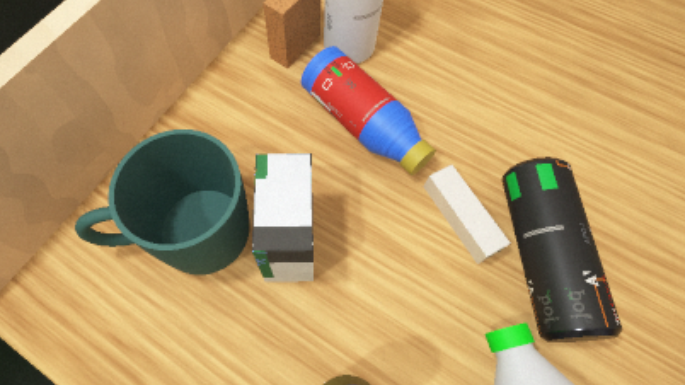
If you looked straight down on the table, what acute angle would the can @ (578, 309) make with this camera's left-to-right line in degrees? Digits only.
86
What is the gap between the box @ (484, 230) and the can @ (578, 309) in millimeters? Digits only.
6
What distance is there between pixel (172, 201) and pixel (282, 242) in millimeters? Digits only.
145
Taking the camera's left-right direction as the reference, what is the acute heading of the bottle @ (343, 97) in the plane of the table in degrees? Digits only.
48
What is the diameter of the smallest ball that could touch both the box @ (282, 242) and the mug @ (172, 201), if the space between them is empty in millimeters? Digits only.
9
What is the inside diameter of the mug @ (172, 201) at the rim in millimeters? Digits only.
81
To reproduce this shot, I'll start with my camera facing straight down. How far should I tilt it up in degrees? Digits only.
23
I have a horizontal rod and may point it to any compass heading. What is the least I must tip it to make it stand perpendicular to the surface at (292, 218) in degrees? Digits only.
90
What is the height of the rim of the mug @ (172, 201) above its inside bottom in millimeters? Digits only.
91
